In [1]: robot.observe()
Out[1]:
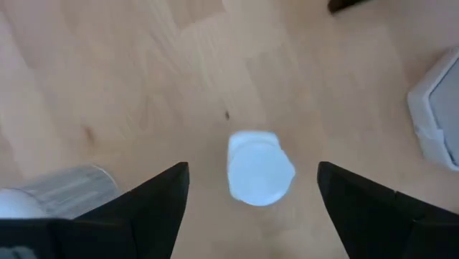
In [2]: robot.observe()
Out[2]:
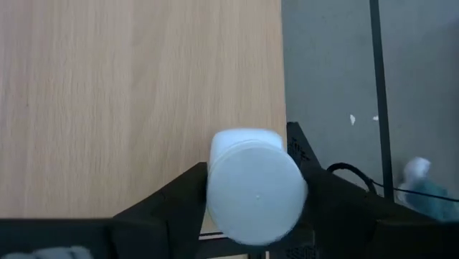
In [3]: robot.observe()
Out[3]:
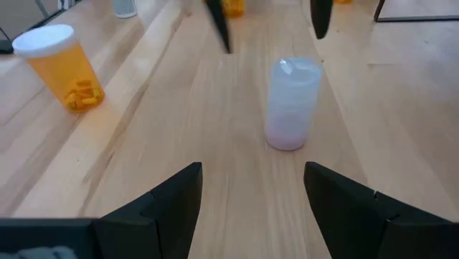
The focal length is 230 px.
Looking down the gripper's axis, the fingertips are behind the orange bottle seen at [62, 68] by 9.8 cm.
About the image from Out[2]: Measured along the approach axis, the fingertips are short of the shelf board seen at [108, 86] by 6.9 cm.
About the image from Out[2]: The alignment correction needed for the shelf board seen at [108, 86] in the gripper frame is 9.8 cm to the left and 2.7 cm up.
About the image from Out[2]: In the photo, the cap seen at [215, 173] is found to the left of the gripper.
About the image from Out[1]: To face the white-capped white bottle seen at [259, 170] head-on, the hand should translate 0.6 cm to the right and 1.3 cm down.
